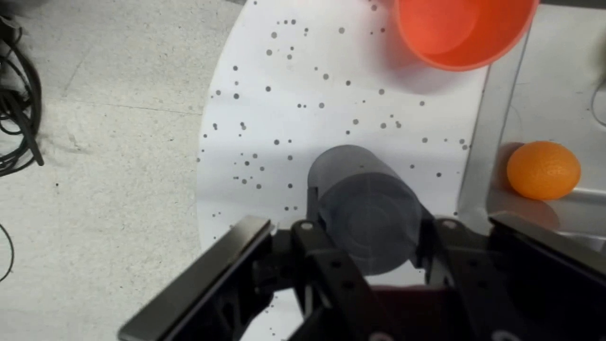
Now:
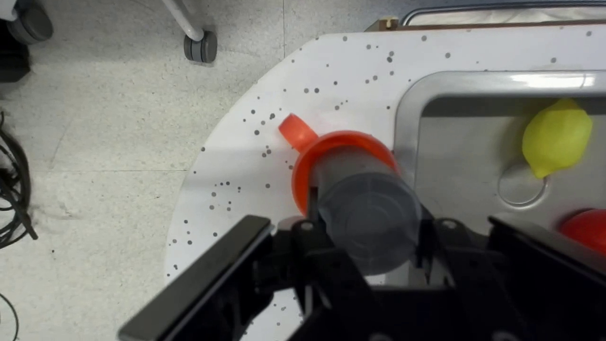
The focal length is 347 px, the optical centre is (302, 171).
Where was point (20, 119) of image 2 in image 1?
[38, 39]
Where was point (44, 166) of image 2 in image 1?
[58, 94]
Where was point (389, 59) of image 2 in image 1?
out of view
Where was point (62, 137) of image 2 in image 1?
[79, 64]
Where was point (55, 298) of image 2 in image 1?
[54, 234]
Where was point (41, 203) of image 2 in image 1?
[50, 133]
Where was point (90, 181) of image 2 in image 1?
[103, 114]
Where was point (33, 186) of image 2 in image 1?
[44, 113]
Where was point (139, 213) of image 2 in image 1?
[150, 155]
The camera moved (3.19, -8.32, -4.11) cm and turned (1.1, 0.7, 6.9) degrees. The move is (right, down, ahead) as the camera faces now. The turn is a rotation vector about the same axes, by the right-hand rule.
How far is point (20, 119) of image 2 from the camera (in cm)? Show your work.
Same point in image 1: (38, 39)
Lens distortion: small
Corrected for the turn = (38, 39) rotated by (-1.1, -0.7, -6.9) degrees = (19, 78)
Disparity in y = 78 − 119 = -41 px
Pixels from centre = 78 − 171 = -93 px
Depth = (focal length × move down − pixels from centre × move ahead) / disparity = (347 × (-8.32) − (-93) × (-4.11)) / (-41) = (-2887.04 − 382.23) / (-41) = -3269.27 / (-41) = 79.7 cm
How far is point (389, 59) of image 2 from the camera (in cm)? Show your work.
Same point in image 1: out of view, so can't triangulate
Depth by eye ≈ 20.7 cm
